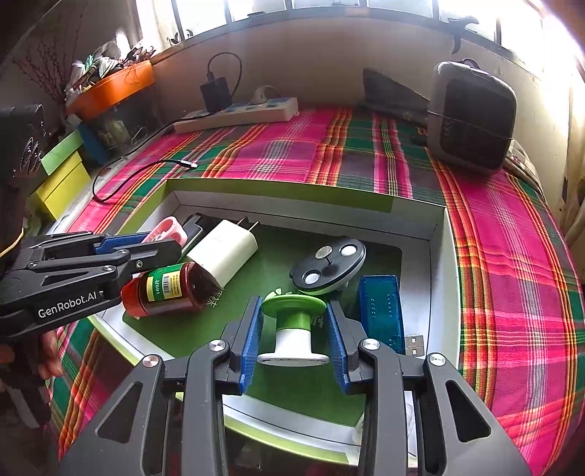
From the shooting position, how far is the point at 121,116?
0.362 metres

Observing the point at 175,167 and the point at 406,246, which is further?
the point at 175,167

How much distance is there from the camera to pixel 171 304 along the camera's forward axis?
4.59 inches

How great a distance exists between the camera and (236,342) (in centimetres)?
7.9

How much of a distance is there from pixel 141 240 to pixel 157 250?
3.1cm

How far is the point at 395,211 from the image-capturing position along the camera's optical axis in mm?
136

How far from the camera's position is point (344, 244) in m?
0.132

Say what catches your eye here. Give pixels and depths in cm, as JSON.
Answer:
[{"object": "green-and-white spool", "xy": [292, 329], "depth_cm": 9.9}, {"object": "jar", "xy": [164, 289], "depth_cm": 11.4}, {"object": "disc", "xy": [329, 265], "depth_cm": 12.4}, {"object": "blue case", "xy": [380, 307], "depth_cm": 10.9}]

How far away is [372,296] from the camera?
114 mm

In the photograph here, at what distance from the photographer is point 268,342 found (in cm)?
12.2

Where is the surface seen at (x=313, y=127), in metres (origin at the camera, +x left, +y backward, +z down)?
(-0.033, -0.306, -0.177)

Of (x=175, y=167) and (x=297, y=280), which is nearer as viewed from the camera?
(x=297, y=280)

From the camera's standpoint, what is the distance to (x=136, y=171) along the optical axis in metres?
0.314

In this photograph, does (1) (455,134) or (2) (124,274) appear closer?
(2) (124,274)

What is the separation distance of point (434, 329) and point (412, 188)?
14.3cm

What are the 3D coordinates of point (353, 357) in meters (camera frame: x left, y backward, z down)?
(-0.022, -0.070, 0.039)

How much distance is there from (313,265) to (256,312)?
4.6cm

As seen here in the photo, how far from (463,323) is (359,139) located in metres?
0.251
